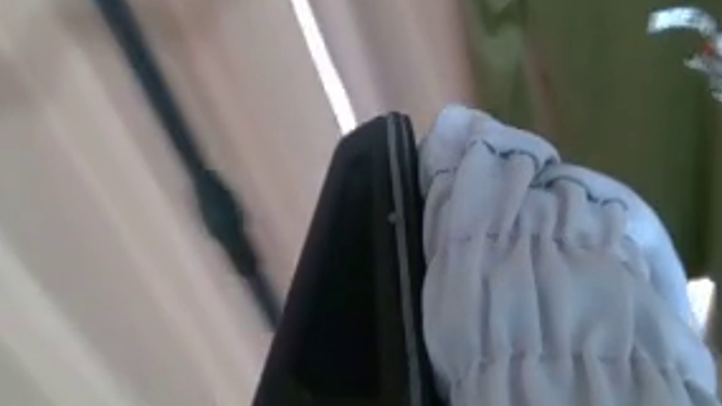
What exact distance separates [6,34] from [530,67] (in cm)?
48.8

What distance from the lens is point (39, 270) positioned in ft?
2.944

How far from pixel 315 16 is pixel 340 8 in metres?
0.026

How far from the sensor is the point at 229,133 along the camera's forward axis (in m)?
0.902

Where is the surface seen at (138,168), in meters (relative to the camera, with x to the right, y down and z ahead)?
(-0.230, -0.036, 0.848)

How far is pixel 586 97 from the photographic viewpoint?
0.760 m

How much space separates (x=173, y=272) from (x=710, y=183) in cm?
58.6

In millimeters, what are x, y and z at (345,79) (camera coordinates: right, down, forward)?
(-17, -129, 863)

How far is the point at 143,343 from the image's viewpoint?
103.5cm

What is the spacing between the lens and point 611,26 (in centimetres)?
68.3

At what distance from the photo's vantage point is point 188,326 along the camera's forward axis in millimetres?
1043

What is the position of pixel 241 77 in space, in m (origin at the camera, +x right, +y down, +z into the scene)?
(-0.124, -0.131, 0.855)

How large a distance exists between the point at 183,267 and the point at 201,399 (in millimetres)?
279

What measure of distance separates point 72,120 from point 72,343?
1.006 ft

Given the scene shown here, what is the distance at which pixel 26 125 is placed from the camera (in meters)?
0.811

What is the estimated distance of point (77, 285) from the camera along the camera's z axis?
0.932m

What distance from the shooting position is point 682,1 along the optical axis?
0.627 meters
